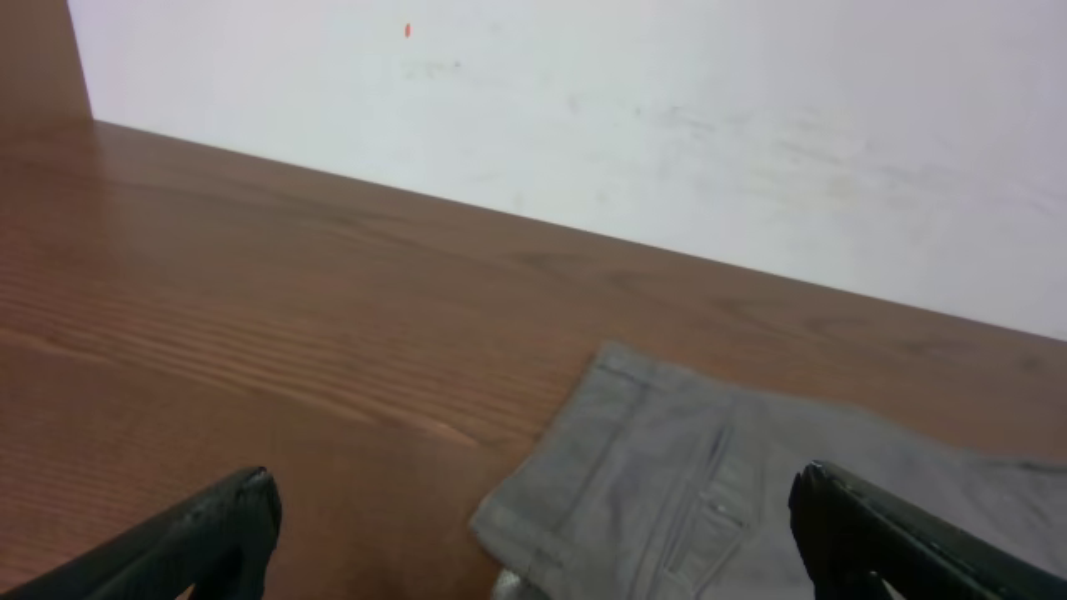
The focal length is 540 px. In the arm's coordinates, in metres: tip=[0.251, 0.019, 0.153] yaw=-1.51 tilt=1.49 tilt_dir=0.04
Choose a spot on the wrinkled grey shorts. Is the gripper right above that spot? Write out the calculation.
Wrinkled grey shorts: at (639, 514)
Where the gripper would land: below the picture
Gap right in the picture: about 0.096 m
Gap up in the picture: about 0.133 m
Picture right, in the arm's axes = (cos(yaw), sin(yaw)) = (cos(-1.51), sin(-1.51)) = (0.061, -0.998)
Picture up, in the arm's axes = (-sin(yaw), cos(yaw)) = (0.998, 0.061)
Move = gap right * picture right + gap up * picture up = 0.096 * (0.061, -0.998) + 0.133 * (0.998, 0.061) = (0.139, -0.088) m
Goal = tip + move = (0.251, 0.019) + (0.139, -0.088) = (0.390, -0.069) m
Length of the move = sqrt(0.139^2 + (-0.088)^2) = 0.165 m
Lined up (within 0.02 m)? 0.165 >= 0.02, so no
